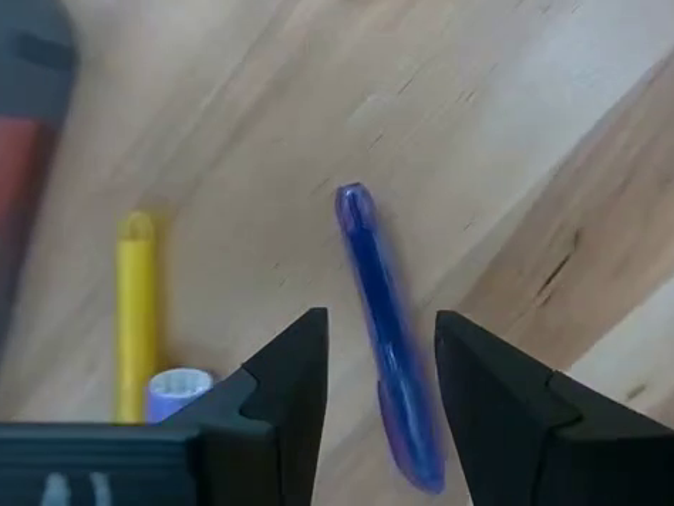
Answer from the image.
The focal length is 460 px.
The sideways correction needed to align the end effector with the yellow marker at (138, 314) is 0.069 meters left.
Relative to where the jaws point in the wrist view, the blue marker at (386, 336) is 0.008 meters down.
